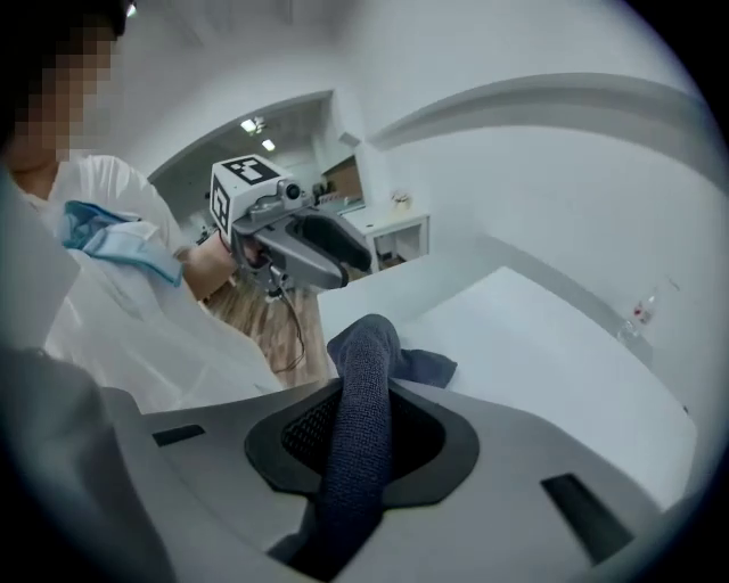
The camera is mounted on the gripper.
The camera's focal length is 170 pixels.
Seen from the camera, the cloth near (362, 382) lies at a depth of 8.7 centimeters.
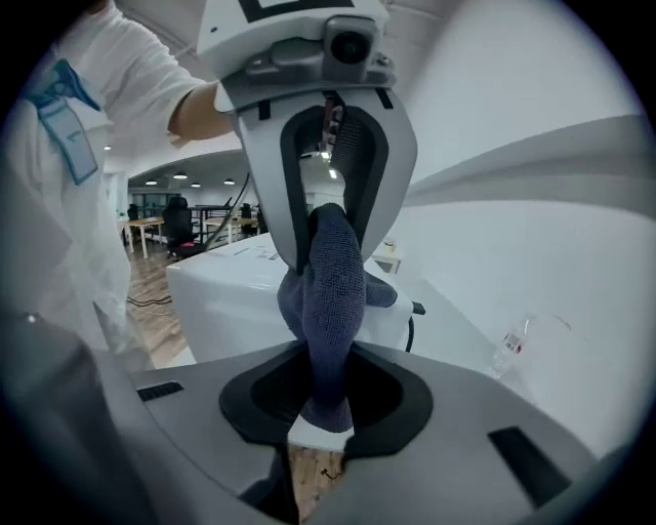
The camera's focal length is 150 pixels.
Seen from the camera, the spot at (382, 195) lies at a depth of 7.9 centimeters.
